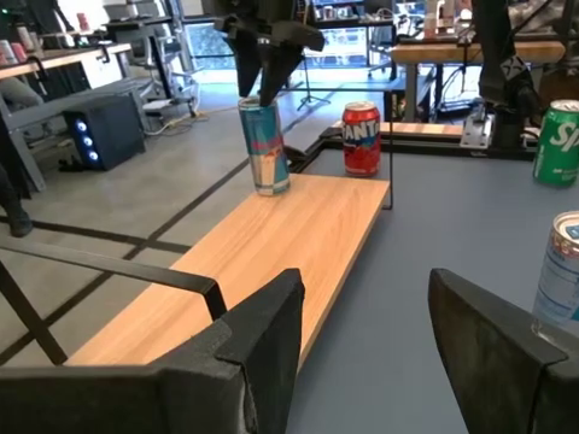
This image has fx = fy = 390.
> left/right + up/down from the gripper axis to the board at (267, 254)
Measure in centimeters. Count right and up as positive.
-8.5, -14.0
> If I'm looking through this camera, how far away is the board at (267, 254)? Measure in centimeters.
46.1
